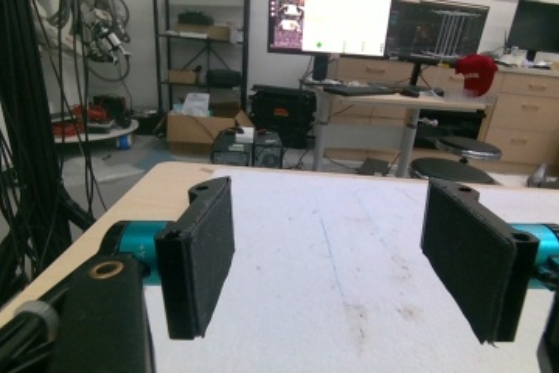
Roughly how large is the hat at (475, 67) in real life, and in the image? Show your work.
True span ≈ 18.9 cm
Endpoints: (470, 54), (485, 90)
Apparent span = sqrt((485 - 470)^2 + (90 - 54)^2) = 39 px
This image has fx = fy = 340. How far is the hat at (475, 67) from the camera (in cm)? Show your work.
Distance from the camera = focal length * true span / apparent span = 340 * 18.9 / 39 = 164.8 cm
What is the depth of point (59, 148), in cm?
227.7
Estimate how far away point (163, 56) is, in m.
3.009
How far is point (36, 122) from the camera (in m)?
0.966
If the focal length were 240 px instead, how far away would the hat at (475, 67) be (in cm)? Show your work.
Distance from the camera = focal length * true span / apparent span = 240 * 18.9 / 39 = 116.3 cm
